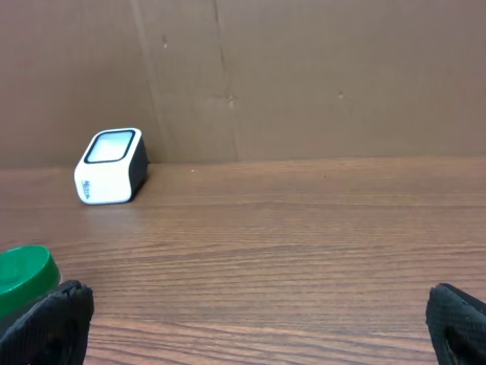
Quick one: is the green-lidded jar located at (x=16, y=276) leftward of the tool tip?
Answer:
yes
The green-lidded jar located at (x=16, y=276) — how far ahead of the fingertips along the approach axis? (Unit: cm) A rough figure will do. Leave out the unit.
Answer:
14
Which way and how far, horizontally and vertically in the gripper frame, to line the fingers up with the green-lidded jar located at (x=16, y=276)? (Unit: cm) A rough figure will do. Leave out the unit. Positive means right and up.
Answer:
-20, -12
